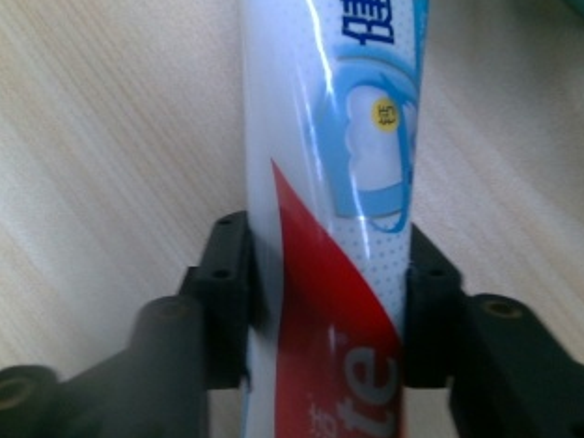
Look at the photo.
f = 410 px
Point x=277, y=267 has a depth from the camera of 7.4 cm.
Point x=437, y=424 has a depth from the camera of 12.1 cm.
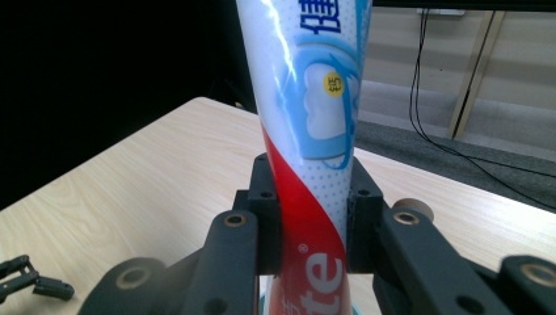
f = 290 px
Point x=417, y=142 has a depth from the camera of 147.5 cm.
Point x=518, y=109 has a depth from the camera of 118.4 cm.
